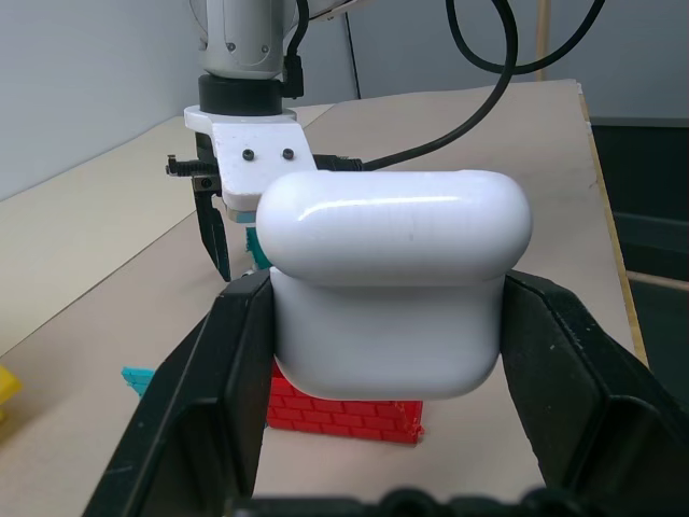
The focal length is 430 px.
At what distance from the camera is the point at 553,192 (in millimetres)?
335

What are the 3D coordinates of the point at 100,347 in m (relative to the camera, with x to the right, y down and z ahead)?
(-0.158, 0.056, 0.273)

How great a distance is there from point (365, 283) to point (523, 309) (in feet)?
0.104

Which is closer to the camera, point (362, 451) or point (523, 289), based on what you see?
point (523, 289)

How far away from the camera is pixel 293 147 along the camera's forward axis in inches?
8.36

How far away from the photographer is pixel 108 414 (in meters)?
0.221

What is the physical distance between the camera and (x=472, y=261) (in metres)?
0.074

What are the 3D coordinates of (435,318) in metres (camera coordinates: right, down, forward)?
(0.019, 0.012, 0.086)

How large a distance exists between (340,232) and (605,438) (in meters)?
0.051

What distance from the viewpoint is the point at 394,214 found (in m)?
0.073

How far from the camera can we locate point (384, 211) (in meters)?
0.073

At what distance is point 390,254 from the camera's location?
7.4cm

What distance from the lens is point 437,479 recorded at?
0.521ft

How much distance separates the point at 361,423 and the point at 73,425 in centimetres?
15.4

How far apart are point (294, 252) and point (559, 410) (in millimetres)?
51

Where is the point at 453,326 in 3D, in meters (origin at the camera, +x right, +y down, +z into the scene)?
(0.022, 0.014, 0.087)

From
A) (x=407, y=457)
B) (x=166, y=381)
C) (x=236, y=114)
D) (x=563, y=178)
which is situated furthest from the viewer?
(x=563, y=178)

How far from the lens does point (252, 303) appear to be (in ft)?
0.262

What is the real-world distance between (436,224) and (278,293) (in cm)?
3.6

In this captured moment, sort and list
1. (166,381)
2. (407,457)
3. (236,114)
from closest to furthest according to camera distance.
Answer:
(166,381)
(407,457)
(236,114)

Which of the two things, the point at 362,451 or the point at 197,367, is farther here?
the point at 362,451

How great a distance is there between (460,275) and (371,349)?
25mm

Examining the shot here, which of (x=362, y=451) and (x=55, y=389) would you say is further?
(x=55, y=389)
